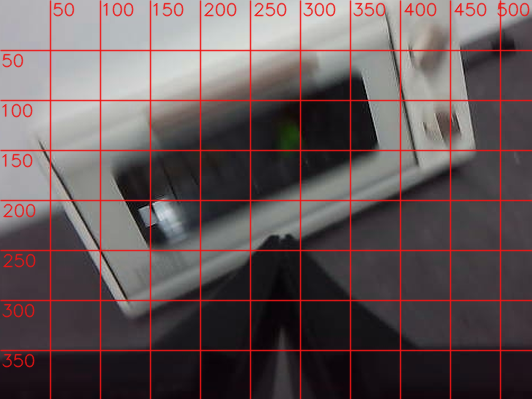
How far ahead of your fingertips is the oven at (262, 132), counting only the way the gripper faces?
About 29.7 cm.
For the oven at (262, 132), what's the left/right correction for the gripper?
Left: 1.6 cm.
